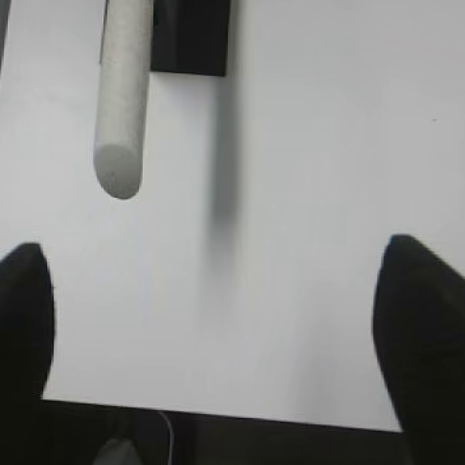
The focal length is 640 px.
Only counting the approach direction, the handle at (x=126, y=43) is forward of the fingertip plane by 14.3 centimeters.
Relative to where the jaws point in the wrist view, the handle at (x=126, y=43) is 1.1 centimeters up.
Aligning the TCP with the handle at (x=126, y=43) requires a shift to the left.
